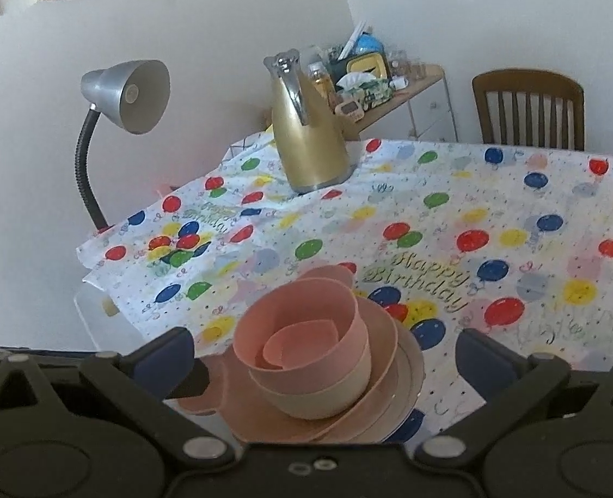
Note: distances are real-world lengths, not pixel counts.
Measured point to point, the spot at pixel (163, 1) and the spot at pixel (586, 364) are 1247 millimetres apart.
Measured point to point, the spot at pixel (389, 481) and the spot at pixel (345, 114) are 1106 millimetres apart.
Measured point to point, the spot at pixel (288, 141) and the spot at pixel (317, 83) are 386 millimetres apart.
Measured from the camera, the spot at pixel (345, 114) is 1075 millimetres away.
